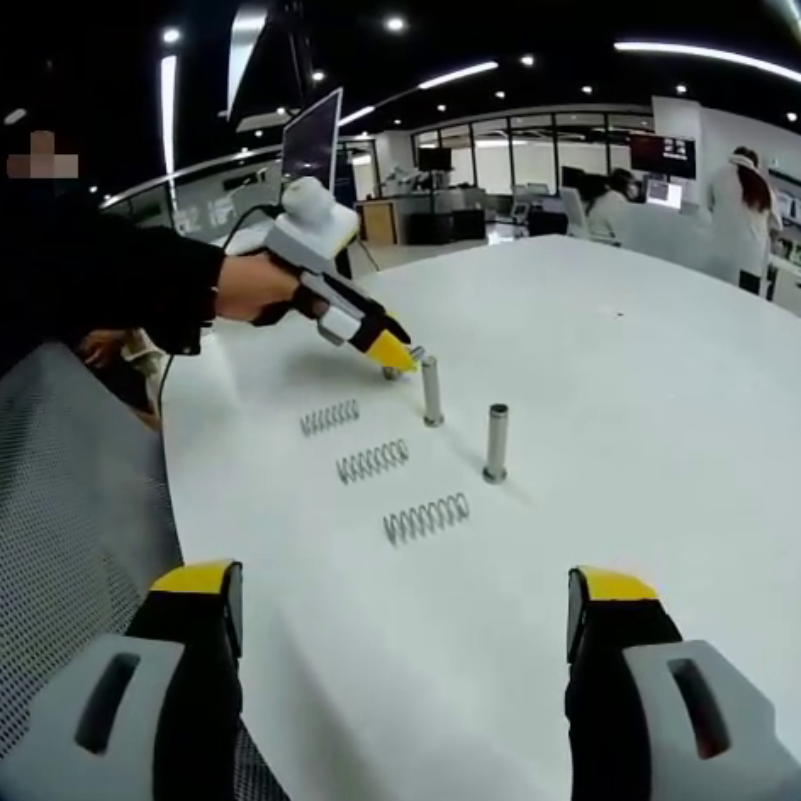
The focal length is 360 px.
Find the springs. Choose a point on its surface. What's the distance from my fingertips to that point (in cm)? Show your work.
Where the fingertips would meet: at (408, 579), depth ≈ 12.5 cm
Springs: at (372, 459), depth ≈ 27.2 cm
Forward = object depth - fingertip depth = 27.2 - 12.5 = 14.7 cm
Right of the fingertips ≈ -2.3 cm
Down from the fingertips ≈ -2.8 cm
Distance = sqrt(forward^2 + right^2 + down^2) = sqrt(14.7^2 + (-2.3)^2 + (-2.8)^2) = 15.1 cm
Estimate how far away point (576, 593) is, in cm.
7.5
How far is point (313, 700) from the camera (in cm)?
13.2
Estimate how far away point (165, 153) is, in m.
3.681
